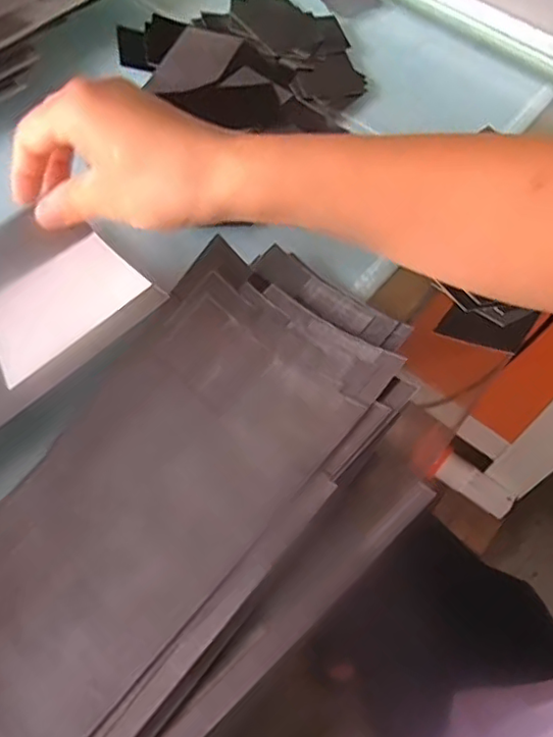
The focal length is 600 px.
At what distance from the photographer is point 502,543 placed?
105.4cm

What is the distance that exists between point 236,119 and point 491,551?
2.960 ft

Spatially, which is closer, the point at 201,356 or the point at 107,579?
the point at 107,579

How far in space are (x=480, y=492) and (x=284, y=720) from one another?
0.52m

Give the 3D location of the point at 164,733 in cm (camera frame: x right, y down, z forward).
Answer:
(-4.6, 15.2, 24.1)

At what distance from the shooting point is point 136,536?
0.932 feet

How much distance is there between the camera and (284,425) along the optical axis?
31.4cm

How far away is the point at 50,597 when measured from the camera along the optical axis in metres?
0.27

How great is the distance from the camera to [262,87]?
48.4 centimetres

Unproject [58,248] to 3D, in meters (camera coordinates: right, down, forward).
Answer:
(-0.126, -0.069, 0.357)

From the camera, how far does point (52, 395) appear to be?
32.0cm

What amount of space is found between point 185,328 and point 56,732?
203 mm

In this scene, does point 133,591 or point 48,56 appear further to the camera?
point 48,56

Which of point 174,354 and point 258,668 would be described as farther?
point 174,354

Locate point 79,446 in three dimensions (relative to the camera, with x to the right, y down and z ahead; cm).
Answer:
(-9.9, 4.0, 30.4)

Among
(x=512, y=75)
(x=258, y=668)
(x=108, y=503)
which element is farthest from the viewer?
(x=512, y=75)

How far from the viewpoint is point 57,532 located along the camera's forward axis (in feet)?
0.94

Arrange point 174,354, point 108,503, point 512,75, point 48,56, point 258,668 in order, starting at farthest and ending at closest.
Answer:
1. point 512,75
2. point 48,56
3. point 174,354
4. point 108,503
5. point 258,668

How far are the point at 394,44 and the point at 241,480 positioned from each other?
0.48 m

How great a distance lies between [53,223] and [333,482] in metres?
0.21

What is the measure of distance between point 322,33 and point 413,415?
69.6cm

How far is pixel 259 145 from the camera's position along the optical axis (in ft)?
0.93

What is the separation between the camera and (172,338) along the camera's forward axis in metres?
0.34
